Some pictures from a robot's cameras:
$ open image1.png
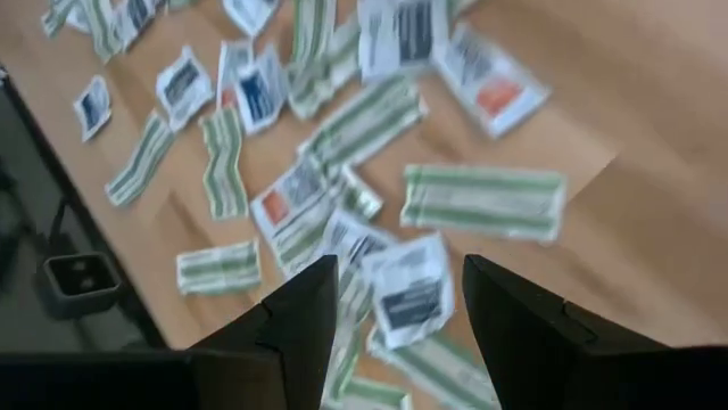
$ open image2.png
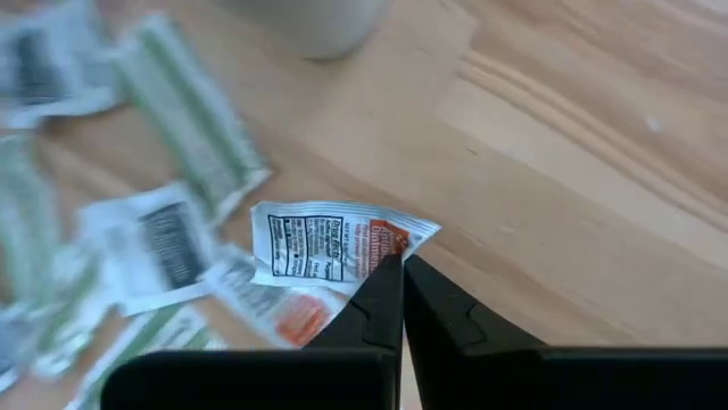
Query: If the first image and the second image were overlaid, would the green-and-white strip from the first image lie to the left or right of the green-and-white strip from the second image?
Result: right
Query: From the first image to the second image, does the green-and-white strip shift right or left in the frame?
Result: left
